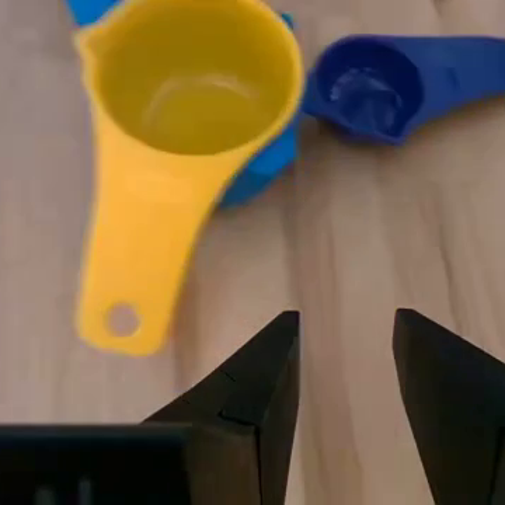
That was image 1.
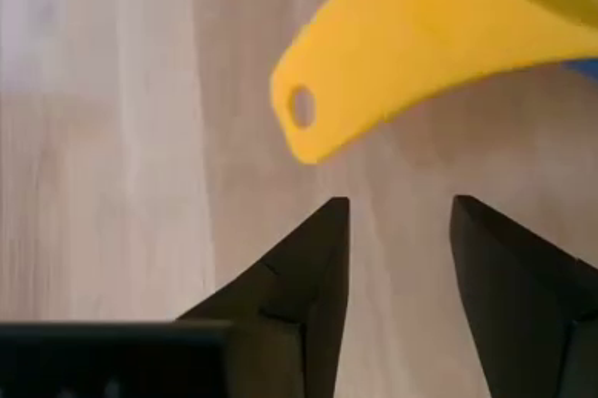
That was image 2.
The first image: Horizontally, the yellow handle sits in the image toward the left.
